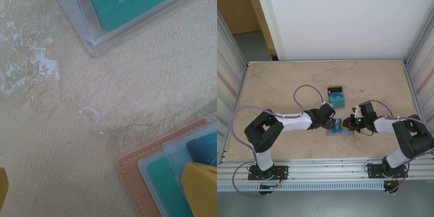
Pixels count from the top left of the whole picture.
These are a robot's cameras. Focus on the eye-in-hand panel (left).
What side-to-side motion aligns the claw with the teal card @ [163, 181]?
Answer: 3.9 centimetres right
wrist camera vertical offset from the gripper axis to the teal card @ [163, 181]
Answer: 0.8 centimetres down
